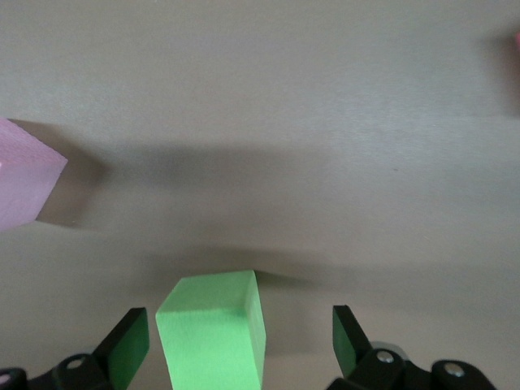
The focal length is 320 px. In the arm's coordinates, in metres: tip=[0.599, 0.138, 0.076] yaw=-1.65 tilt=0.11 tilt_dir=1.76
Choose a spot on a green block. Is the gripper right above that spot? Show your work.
Green block: pixel (214, 329)
Spot straight below the gripper: (243, 302)
Offset right in the image ≈ -0.017 m
Offset up in the image ≈ -0.015 m
Image right, in the arm's axes = (cos(yaw), sin(yaw)) = (cos(-1.65), sin(-1.65)) = (-0.079, -0.997)
Image up, in the arm's axes = (-sin(yaw), cos(yaw)) = (0.997, -0.079)
Move = offset right * image right + offset up * image up = -0.017 * (-0.079, -0.997) + (-0.015) * (0.997, -0.079) = (-0.014, 0.018) m
New position = tip + move = (0.599, 0.138) + (-0.014, 0.018) = (0.585, 0.156) m
Distance to move = sqrt((-0.014)^2 + 0.018^2) = 0.023 m
Lined up (within 0.02 m)? 0.023 >= 0.02, so no
